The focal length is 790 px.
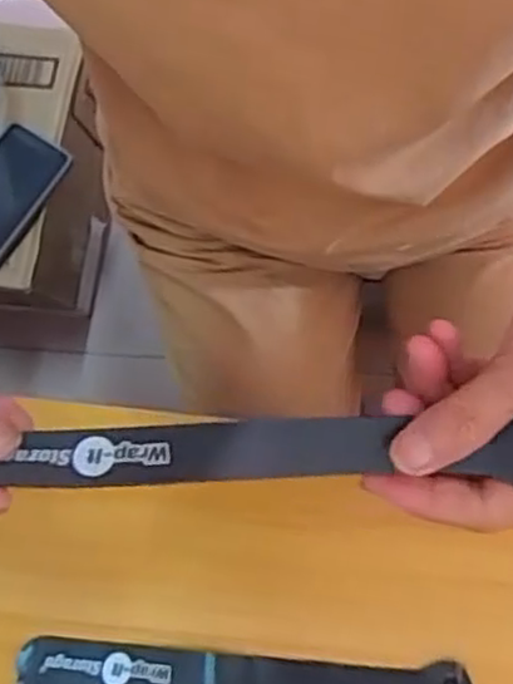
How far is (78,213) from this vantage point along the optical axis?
2.810ft

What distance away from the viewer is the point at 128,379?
959 millimetres

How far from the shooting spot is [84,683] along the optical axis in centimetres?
38.2

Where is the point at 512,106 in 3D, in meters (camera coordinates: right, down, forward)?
(0.123, -0.113, 0.361)

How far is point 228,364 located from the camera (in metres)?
0.49

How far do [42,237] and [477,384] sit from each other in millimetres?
599

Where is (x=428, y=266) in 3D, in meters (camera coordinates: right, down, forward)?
(0.110, -0.048, 0.500)

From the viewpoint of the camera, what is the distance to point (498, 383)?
0.841 feet

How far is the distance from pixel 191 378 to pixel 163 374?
474 millimetres

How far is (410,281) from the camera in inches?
20.07

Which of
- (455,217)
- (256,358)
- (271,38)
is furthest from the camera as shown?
(256,358)

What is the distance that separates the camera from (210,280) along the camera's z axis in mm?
491

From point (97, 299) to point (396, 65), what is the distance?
2.337 feet

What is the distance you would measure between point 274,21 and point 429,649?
0.28 metres

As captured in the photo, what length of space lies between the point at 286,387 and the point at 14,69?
500 millimetres

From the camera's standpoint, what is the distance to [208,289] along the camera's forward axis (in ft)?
1.61

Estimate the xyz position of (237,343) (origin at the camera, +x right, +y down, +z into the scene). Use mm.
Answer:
(-11, 0, 485)

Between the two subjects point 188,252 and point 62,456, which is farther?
point 188,252

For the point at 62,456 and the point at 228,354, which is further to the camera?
the point at 228,354

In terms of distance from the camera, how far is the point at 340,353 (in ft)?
1.75

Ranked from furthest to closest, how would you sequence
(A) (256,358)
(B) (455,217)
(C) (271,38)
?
(A) (256,358) > (B) (455,217) > (C) (271,38)

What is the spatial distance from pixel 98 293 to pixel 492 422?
0.73 metres
